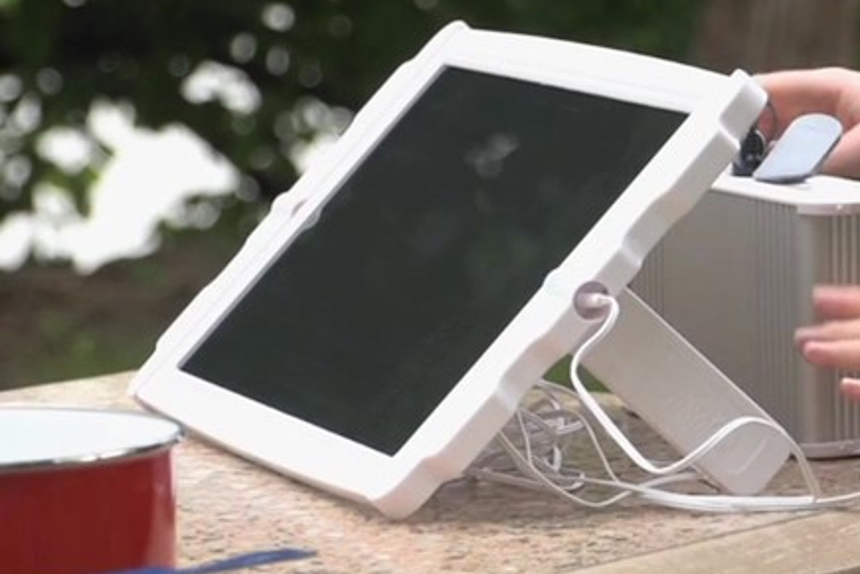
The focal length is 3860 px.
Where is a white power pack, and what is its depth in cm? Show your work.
Position in the image: (772, 295)
Endpoints: (730, 175), (855, 454)
Apparent size = √((855 - 730)² + (454 - 175)²) = 306 px
Actual size ≈ 17.6 cm
Distance = focal length × actual size / apparent size = 3860 × 17.6 / 306 = 222.0 cm
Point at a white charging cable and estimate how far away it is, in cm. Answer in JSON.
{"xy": [558, 426], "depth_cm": 226.9}
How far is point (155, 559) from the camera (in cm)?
190.1
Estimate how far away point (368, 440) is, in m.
2.112
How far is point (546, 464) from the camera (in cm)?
218.4
